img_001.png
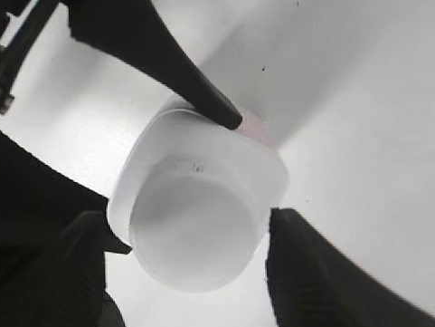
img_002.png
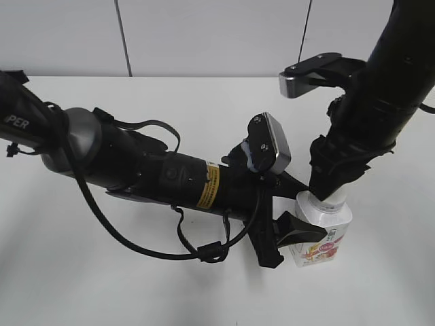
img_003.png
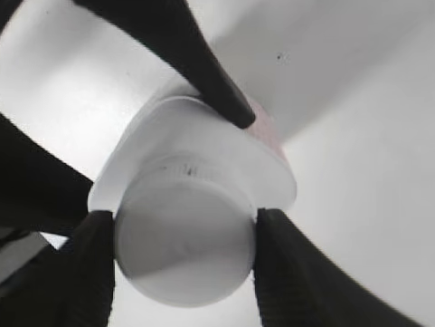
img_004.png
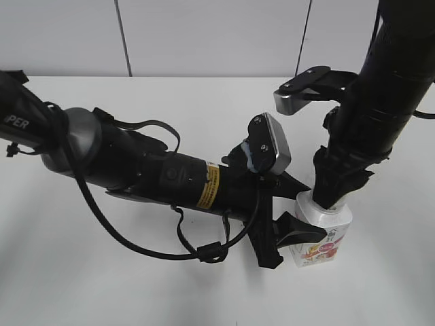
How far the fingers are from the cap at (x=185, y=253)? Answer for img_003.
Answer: about 4 mm
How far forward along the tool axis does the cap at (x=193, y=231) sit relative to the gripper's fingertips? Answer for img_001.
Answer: about 10 mm
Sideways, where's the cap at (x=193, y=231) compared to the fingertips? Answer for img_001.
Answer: 2 mm right
